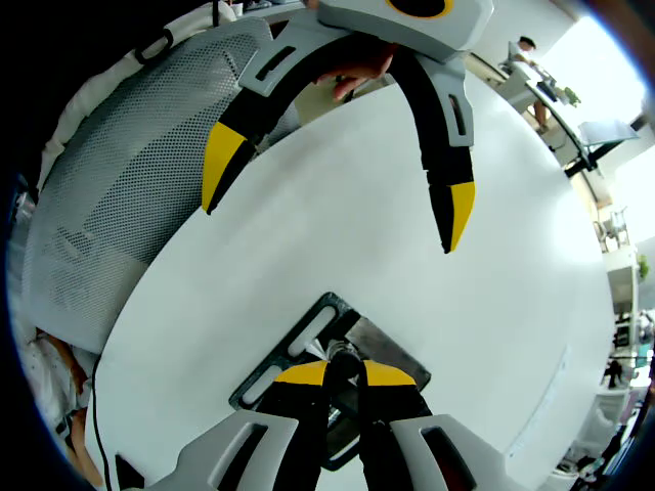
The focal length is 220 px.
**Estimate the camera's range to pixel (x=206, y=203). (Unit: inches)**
4.1 inches.

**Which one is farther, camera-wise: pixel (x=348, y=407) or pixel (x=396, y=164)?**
Pixel (x=396, y=164).

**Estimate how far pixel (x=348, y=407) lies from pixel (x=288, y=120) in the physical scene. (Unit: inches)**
11.8 inches.

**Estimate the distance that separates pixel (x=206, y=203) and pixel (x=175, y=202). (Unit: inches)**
6.2 inches.

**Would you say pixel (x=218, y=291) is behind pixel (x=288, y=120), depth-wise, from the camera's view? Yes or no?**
No.

